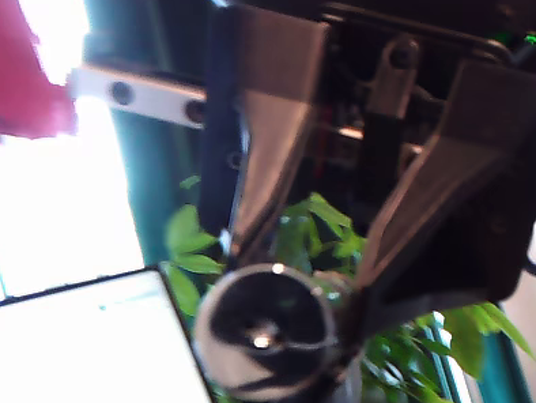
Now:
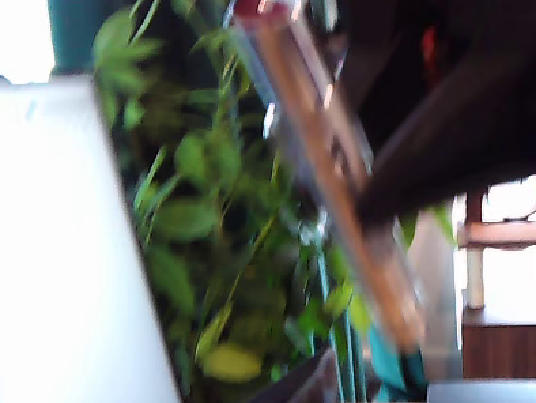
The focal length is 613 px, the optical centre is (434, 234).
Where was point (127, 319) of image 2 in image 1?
out of view
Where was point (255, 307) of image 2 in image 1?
out of view
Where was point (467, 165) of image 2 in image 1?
moved
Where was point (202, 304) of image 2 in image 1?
out of view
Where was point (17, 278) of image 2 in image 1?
out of view
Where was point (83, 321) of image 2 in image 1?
out of view
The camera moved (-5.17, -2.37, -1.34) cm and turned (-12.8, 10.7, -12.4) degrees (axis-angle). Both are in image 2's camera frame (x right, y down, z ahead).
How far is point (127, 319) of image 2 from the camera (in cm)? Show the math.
In image 1: out of view, so can't triangulate
Depth by eye: about 47.0 cm
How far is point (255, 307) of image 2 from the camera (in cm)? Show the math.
In image 1: out of view, so can't triangulate
Depth by eye: about 63.5 cm
